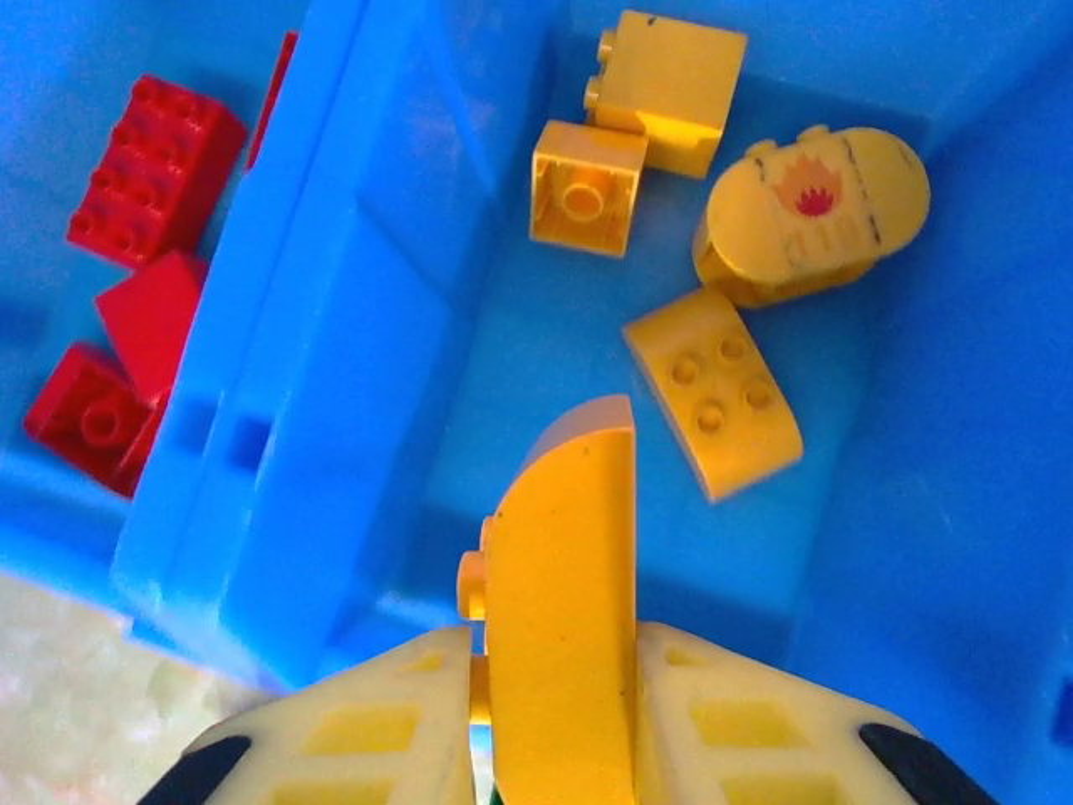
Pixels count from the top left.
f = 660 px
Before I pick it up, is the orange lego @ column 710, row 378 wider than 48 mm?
no
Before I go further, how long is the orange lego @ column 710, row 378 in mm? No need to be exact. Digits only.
61
